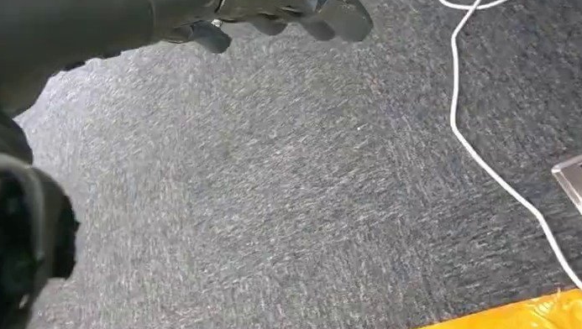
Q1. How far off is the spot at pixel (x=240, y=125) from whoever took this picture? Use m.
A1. I'd say 0.781 m.

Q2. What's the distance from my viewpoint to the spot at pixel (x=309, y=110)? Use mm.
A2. The depth is 694 mm.

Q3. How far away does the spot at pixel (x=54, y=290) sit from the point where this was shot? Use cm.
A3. 104.8 cm or so.

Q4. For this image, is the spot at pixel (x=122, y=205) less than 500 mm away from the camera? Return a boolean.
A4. False

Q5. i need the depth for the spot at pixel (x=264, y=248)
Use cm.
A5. Looks like 67.5 cm.

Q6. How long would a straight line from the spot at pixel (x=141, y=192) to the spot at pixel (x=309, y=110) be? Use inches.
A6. Straight line: 20.1 in.

